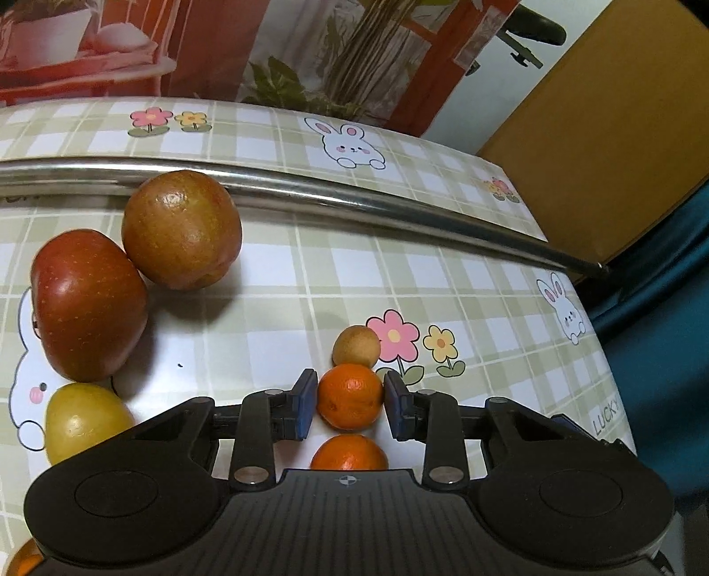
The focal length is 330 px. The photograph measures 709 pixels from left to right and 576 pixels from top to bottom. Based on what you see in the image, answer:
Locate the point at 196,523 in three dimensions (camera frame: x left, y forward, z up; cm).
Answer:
(2.7, 4.3, -3.9)

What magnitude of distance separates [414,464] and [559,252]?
0.349 metres

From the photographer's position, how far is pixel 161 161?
0.175 meters

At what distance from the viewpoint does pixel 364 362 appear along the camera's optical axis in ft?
0.579

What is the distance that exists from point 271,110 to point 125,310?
0.279m

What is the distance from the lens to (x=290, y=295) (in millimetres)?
203

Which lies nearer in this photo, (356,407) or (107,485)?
(107,485)

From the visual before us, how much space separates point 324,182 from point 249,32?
1.162 ft

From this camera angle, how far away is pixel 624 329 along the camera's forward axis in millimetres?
428

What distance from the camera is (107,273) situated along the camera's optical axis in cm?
10.8

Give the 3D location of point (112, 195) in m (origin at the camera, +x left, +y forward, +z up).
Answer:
(0.156, 0.170, 0.068)

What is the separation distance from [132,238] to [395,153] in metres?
0.304

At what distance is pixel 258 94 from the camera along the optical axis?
1.490 ft

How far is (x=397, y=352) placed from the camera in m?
0.216

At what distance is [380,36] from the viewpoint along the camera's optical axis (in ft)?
1.332

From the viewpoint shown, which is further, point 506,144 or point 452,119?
point 452,119

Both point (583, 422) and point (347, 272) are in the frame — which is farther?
point (583, 422)

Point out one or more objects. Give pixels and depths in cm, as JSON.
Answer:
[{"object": "yellow fruit", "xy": [82, 421], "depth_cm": 8.6}, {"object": "metal bar", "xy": [399, 212], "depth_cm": 25.4}, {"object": "tangerine", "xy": [350, 396], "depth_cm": 14.7}, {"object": "tan round fruit", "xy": [357, 345], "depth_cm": 17.7}]
